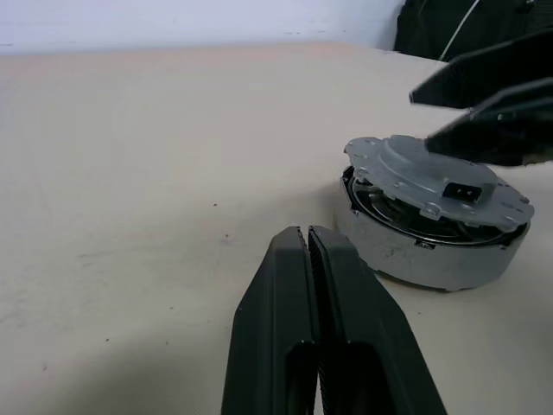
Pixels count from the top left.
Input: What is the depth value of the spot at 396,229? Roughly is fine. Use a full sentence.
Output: From the viewpoint of this photo, the spot at 396,229 is 16 centimeters away.
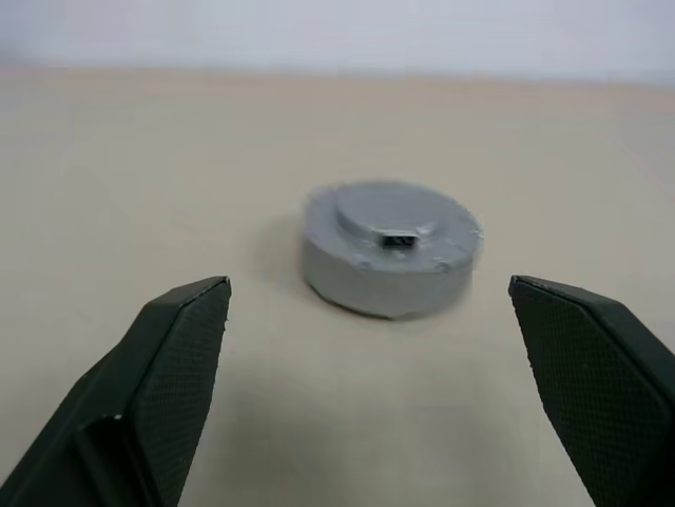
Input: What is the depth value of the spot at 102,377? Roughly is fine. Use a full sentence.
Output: From the viewpoint of this photo, the spot at 102,377 is 6 centimeters away.
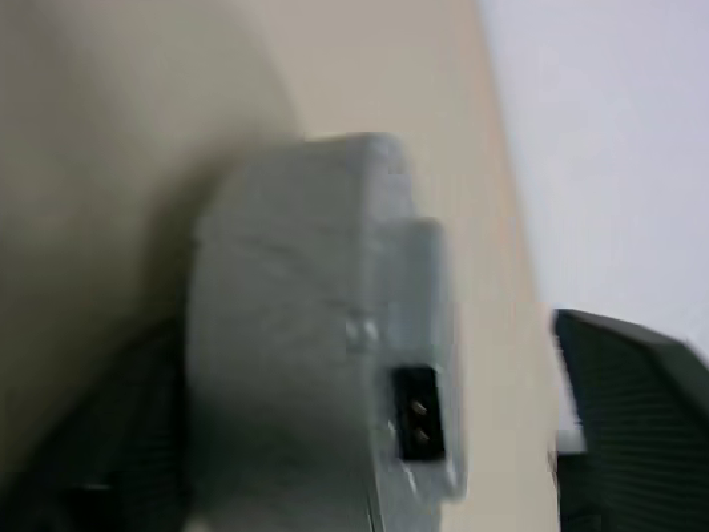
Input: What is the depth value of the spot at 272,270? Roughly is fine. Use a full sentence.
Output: From the viewpoint of this photo, the spot at 272,270 is 7 centimeters away.
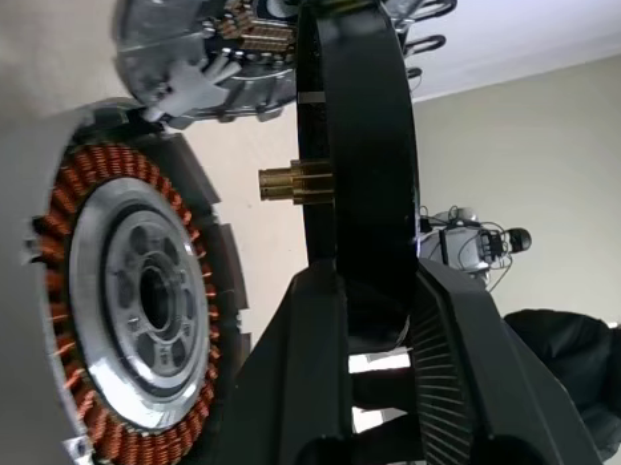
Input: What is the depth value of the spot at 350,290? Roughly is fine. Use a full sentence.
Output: From the viewpoint of this photo, the spot at 350,290 is 9 centimeters away.
